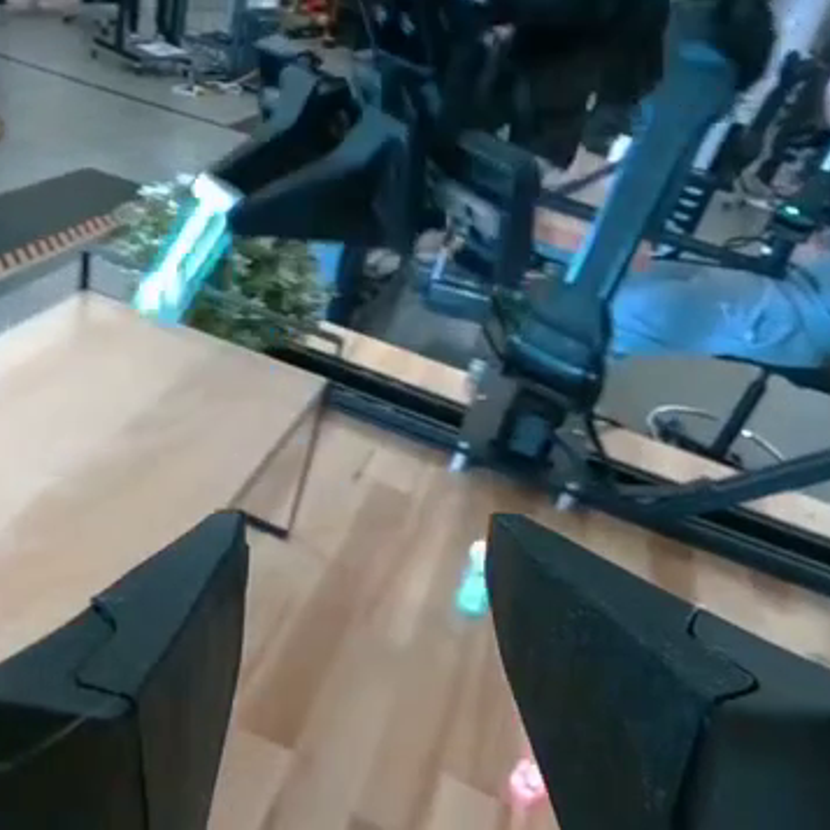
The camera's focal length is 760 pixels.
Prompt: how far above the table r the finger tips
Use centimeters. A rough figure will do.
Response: 34 cm

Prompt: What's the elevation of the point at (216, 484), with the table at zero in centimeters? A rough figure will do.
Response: 15 cm

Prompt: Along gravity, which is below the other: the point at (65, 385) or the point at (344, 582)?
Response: The point at (344, 582)

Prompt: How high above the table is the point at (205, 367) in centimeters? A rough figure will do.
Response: 15 cm

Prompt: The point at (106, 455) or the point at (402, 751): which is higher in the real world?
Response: The point at (106, 455)

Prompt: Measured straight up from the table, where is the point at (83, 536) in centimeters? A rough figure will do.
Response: 15 cm

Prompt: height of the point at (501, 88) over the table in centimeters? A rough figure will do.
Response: 37 cm

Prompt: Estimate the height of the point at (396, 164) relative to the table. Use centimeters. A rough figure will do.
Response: 33 cm

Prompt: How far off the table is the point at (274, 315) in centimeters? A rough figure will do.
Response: 13 cm

